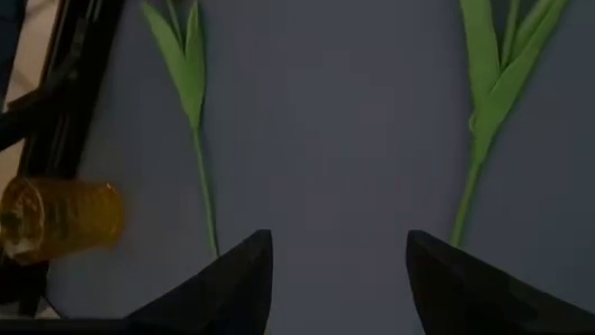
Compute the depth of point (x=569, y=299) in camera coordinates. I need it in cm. Maybe 17.5 centimetres.
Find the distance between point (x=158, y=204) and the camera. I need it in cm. Close to 33.0 centimetres.
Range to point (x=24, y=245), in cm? About 29.3 centimetres from the camera.
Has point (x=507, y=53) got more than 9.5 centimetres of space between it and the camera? Yes
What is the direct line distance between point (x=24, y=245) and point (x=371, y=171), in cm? About 28.0 centimetres apart.
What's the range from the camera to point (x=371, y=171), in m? The camera is 0.229 metres from point (x=371, y=171).
